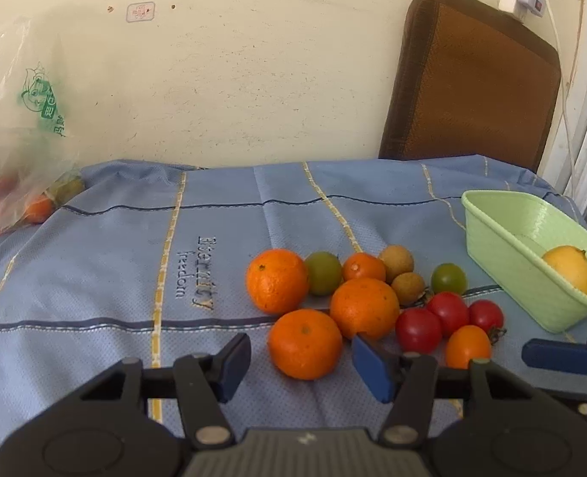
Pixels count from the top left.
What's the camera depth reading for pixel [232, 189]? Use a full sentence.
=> The camera's distance to pixel [232, 189] comes out to 35.7 centimeters.
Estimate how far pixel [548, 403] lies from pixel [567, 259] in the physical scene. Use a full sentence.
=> The direct distance between pixel [567, 259] and pixel [548, 403] works out to 21.0 centimeters.
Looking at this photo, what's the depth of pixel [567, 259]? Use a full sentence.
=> Measured from the camera, pixel [567, 259] is 18.5 centimeters away.
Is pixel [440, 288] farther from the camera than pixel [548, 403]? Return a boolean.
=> True
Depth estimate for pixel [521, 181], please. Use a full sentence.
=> The distance between the lens and pixel [521, 181] is 48.1 centimeters.
